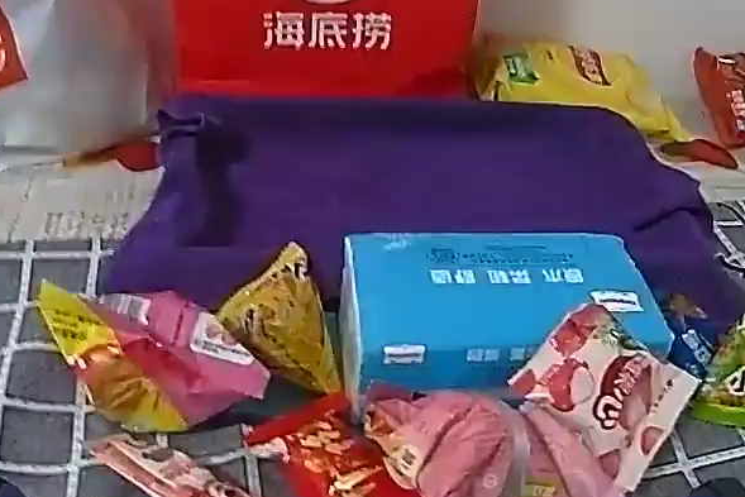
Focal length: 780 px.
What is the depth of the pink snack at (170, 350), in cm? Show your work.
Physical size ≈ 3.8 cm
Edge pixels: (147, 372), (211, 315)
Apparent size = √((211 - 147)² + (372 - 315)²) = 86 px
Distance = focal length × physical size / apparent size = 780 × 3.8 / 86 = 34.5 cm
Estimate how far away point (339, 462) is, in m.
0.329
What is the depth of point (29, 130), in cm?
53.6
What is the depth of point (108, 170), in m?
0.558
